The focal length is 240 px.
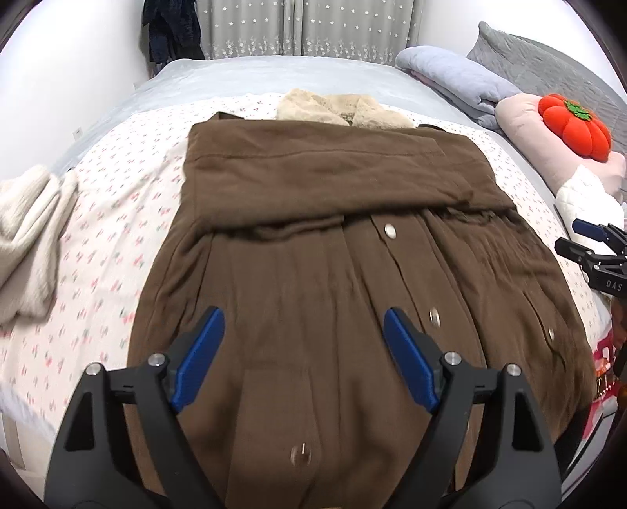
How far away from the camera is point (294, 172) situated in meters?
0.285

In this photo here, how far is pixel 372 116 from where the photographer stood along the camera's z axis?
0.374 m

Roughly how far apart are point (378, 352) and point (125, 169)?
468 mm

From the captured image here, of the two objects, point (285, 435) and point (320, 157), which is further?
point (320, 157)

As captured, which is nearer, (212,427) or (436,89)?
(212,427)

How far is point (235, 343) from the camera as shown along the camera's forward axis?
17.4cm

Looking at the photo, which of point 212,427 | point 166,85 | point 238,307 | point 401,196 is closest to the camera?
point 212,427

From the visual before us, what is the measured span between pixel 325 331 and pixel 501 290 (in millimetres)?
201

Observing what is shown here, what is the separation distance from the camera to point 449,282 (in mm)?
203

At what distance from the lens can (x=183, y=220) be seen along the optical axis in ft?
0.730

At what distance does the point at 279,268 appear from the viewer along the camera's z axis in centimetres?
21.4

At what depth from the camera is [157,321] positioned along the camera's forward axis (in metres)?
0.160

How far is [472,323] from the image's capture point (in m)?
0.175

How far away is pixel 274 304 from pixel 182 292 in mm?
81

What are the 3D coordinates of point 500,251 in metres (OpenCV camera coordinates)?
(0.253, 0.004, 0.233)

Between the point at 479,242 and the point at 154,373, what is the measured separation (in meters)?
0.323

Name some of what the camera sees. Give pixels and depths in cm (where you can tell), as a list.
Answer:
- cream garment [28,227]
- floral sheet [98,255]: 22.4 cm
- cream fur collar [341,110]: 42.2 cm
- large brown coat [321,243]: 23.0 cm

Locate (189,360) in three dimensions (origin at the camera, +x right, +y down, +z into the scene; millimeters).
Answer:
(-39, 38, 69)
